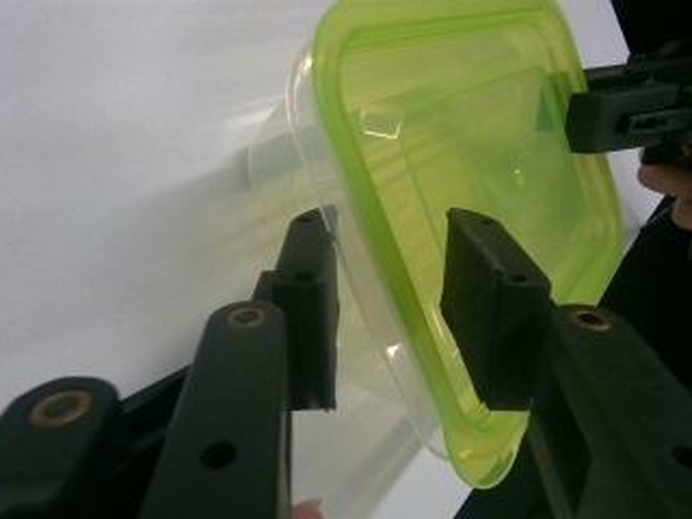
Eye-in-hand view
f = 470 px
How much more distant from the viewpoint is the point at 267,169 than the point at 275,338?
77 mm
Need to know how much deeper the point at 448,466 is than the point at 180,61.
38 mm
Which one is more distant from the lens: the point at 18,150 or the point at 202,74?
the point at 202,74
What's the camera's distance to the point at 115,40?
119 mm
